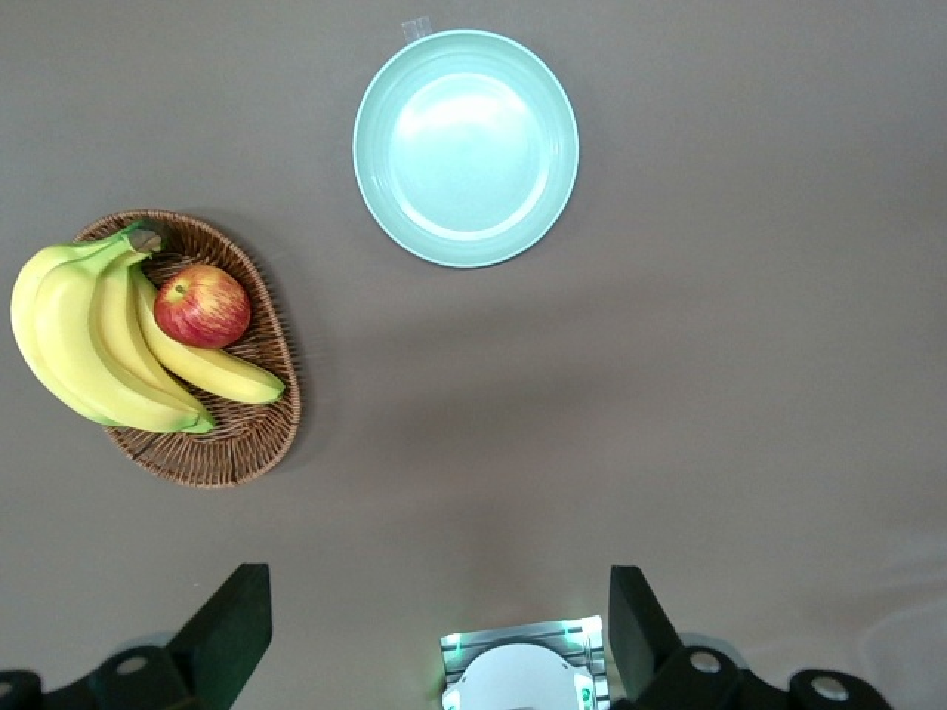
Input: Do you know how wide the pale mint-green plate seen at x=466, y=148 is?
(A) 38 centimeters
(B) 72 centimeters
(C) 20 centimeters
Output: C
